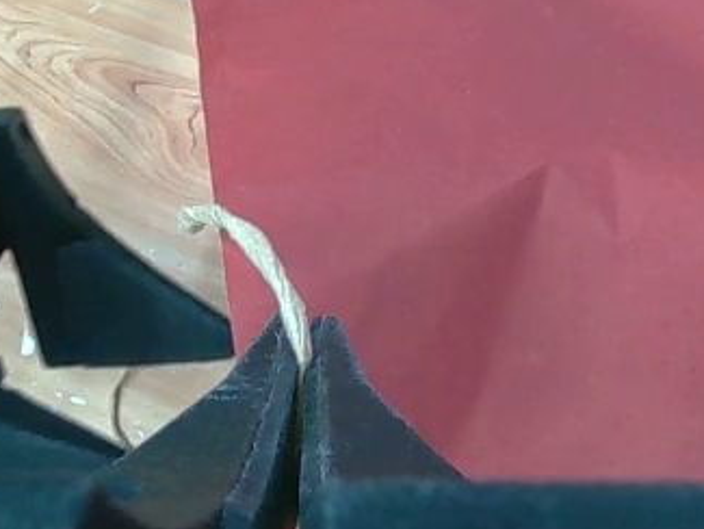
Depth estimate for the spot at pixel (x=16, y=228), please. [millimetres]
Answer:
Approximately 295 mm.
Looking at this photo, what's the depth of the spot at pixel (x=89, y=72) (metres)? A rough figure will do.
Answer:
Approximately 0.46 m.
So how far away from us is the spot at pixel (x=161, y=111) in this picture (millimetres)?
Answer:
Approximately 451 mm.
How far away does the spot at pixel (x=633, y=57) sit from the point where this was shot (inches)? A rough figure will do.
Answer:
Approximately 10 in.
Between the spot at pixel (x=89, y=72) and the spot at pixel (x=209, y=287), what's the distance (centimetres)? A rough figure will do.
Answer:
Approximately 14 cm.
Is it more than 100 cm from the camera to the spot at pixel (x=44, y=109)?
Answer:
No.
